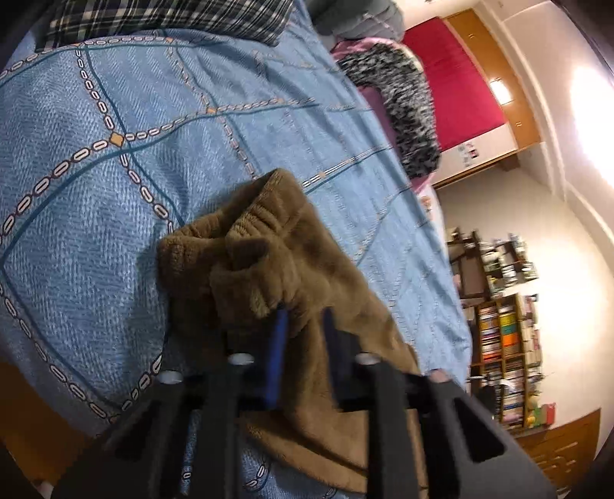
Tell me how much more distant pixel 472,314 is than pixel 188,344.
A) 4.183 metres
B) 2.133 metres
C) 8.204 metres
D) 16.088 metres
B)
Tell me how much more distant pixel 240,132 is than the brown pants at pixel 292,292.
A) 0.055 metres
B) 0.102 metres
B)
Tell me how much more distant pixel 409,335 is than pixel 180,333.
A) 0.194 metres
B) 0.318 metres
B)
